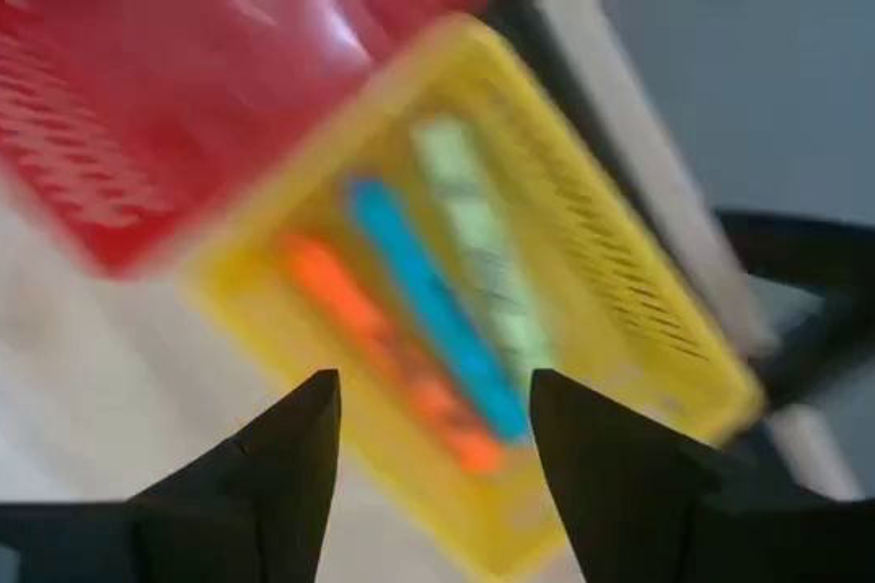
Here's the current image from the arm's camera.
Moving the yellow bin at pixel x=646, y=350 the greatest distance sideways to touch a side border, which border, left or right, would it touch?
left
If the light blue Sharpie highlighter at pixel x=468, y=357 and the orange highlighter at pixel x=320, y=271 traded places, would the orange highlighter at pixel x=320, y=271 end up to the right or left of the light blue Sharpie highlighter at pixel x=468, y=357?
right
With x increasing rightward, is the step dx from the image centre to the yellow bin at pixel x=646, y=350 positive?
yes
